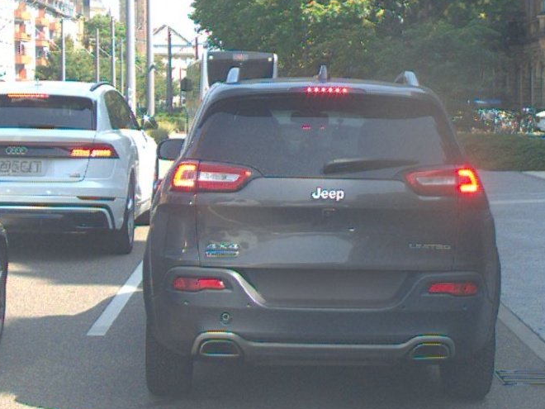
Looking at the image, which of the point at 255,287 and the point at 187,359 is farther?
the point at 187,359

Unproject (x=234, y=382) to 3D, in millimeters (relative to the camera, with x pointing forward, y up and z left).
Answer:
(6433, -802, 177)

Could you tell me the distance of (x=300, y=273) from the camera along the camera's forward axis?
6381mm

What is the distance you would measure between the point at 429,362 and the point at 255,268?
101 cm

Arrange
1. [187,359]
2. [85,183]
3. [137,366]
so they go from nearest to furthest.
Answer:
1. [187,359]
2. [137,366]
3. [85,183]

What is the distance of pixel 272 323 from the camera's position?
6.34 meters

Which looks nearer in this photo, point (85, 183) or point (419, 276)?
point (419, 276)

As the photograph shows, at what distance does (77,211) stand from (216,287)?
6.35 meters

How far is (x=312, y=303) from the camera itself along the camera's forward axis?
6.36 metres

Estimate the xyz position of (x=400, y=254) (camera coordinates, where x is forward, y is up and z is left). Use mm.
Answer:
(6347, -228, -607)

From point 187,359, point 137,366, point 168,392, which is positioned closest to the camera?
point 168,392

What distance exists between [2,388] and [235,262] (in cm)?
170

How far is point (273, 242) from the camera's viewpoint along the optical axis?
632cm

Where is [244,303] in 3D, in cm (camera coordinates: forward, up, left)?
(631, -44, 13)

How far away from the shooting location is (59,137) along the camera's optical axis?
12.5 meters

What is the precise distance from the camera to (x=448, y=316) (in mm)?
6325

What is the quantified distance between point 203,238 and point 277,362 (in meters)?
0.71

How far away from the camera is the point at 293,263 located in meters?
6.33

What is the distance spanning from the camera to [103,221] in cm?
1263

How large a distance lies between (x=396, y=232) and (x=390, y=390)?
2.66 feet

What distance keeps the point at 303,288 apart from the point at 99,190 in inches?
252

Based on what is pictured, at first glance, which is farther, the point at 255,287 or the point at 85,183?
the point at 85,183

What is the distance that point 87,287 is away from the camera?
1103cm
